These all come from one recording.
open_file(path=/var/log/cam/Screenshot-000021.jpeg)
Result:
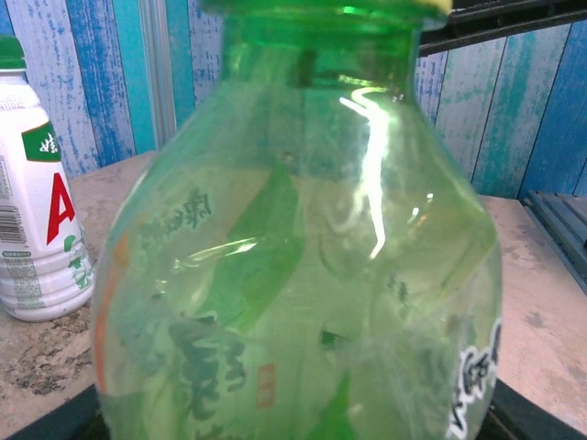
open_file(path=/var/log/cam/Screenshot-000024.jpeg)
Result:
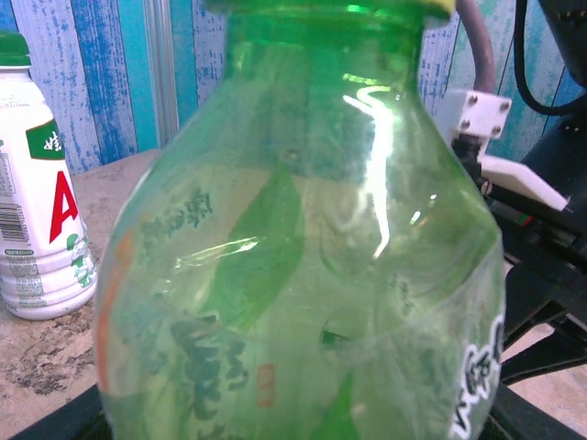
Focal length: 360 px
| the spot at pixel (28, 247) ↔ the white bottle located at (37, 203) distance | 0.034 metres |
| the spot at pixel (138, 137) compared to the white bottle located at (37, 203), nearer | the white bottle located at (37, 203) |
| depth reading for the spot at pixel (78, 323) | 0.277 metres |
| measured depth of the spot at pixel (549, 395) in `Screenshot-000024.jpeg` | 0.237 metres |
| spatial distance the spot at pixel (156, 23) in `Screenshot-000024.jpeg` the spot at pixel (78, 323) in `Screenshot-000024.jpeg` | 0.641 metres |
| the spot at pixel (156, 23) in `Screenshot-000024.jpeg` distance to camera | 0.701 metres |
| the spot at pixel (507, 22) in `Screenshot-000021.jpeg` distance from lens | 0.107 metres |
